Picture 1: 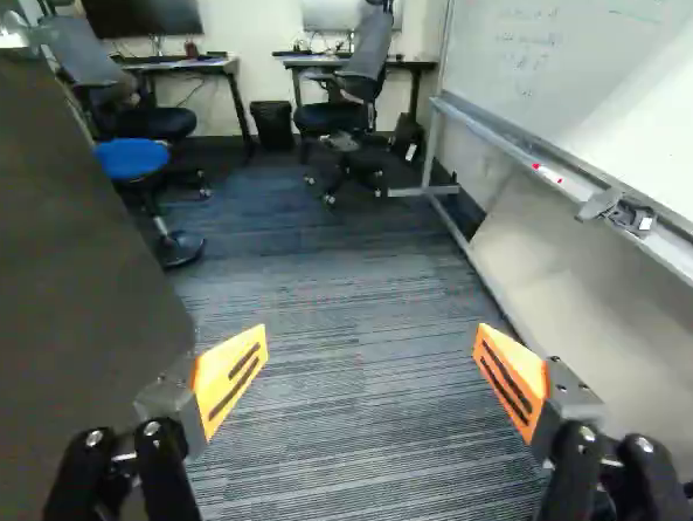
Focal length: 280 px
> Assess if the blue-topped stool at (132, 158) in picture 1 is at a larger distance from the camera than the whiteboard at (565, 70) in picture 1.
yes
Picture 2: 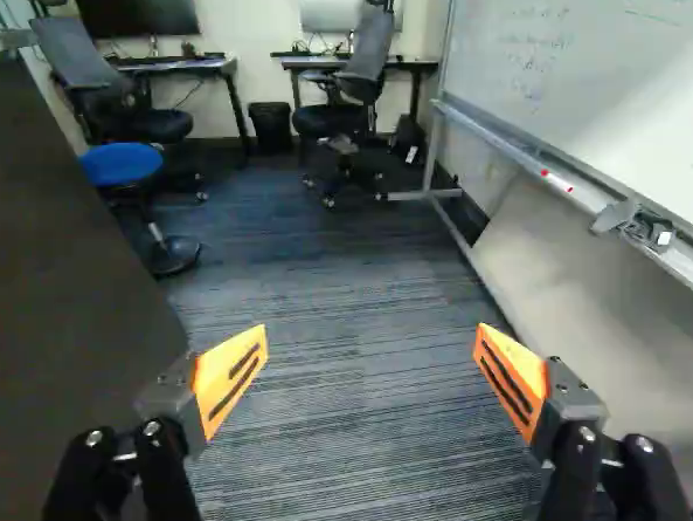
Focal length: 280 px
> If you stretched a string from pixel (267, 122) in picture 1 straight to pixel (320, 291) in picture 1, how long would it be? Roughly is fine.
about 207 centimeters
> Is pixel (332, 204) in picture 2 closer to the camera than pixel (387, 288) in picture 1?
no
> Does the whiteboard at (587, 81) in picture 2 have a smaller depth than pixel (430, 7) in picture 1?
yes
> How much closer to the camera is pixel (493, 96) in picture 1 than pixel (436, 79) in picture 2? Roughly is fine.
124 centimeters
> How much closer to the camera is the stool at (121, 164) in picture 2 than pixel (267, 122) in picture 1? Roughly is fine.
155 centimeters
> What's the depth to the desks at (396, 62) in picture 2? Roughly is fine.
about 226 centimeters
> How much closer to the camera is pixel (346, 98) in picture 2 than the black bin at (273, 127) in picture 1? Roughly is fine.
73 centimeters
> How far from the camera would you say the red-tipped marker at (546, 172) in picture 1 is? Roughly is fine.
about 81 centimeters
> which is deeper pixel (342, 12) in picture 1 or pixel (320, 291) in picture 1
pixel (342, 12) in picture 1
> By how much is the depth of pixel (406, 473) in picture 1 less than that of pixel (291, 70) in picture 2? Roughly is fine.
171 centimeters
